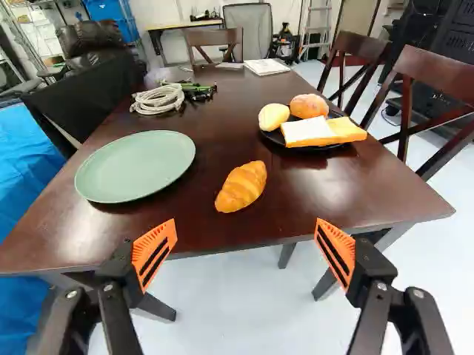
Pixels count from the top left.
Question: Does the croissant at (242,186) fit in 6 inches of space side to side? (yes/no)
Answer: Yes.

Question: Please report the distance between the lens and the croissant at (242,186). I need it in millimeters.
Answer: Around 301 millimeters.

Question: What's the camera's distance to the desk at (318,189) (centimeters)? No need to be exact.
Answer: Approximately 34 centimeters.

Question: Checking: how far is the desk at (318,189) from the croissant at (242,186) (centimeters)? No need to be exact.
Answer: The distance is about 15 centimeters.

